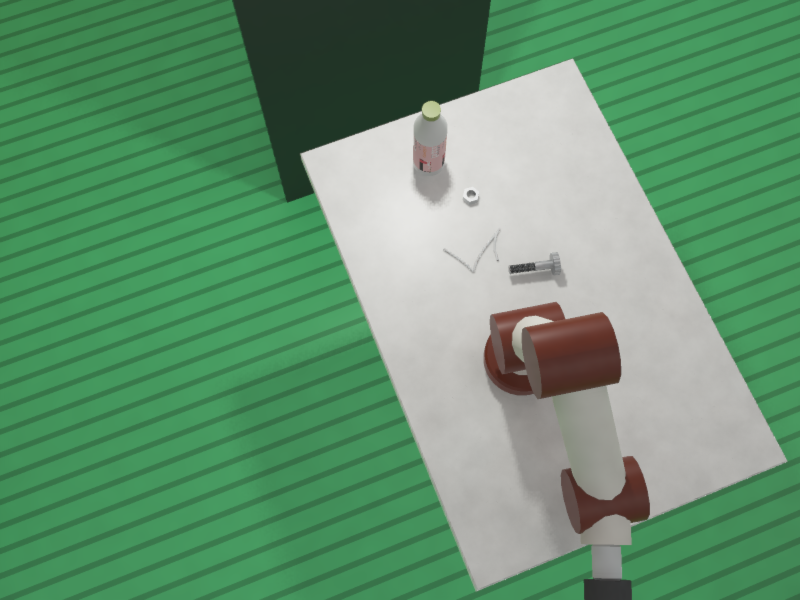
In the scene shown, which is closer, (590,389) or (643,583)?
(590,389)

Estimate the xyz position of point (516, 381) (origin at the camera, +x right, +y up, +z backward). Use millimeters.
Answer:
(186, -130, -1523)

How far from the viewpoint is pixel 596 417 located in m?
1.237

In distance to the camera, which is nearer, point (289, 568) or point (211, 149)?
point (289, 568)

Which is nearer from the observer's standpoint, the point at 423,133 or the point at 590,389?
the point at 590,389

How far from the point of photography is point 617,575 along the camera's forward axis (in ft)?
4.395

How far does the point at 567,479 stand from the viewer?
4.492 ft

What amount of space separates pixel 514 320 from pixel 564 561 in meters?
1.097

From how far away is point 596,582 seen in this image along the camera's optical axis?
4.362ft

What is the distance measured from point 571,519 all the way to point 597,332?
0.358 meters

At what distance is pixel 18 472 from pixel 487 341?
1431 millimetres

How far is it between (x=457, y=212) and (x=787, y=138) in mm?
1468

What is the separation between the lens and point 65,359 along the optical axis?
2489mm

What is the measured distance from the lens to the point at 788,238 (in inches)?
102.12

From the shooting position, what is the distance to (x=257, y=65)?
6.613 feet

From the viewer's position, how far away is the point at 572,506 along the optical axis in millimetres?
1371

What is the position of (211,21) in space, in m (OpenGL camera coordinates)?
(-0.560, 0.828, -2.837)
